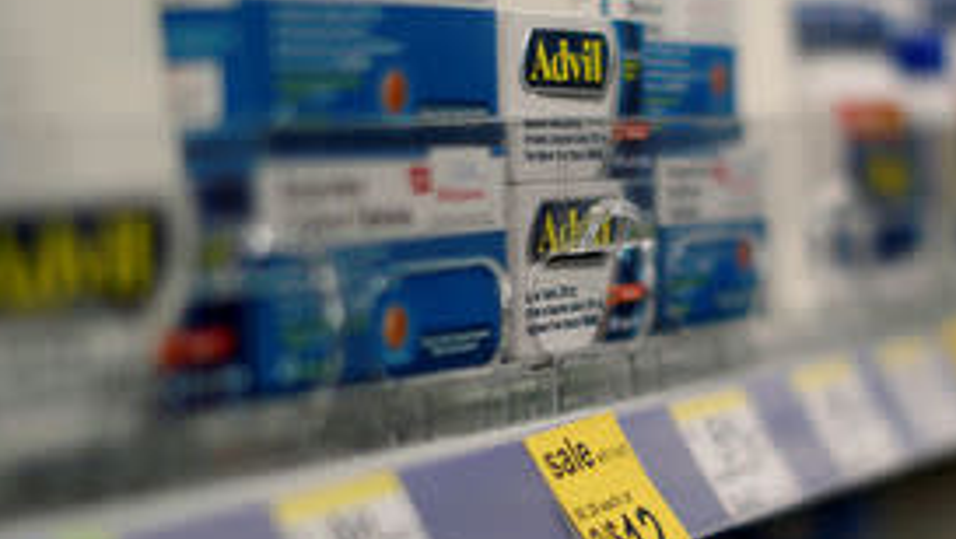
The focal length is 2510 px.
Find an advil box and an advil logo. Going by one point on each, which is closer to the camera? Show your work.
Advil box: at (323, 15), depth: about 77.6 cm
Advil logo: at (64, 264), depth: about 68.4 cm
Comparison: 68.4 < 77.6
Answer: advil logo
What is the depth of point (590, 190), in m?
0.889
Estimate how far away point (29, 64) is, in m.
0.764
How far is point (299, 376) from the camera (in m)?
0.762
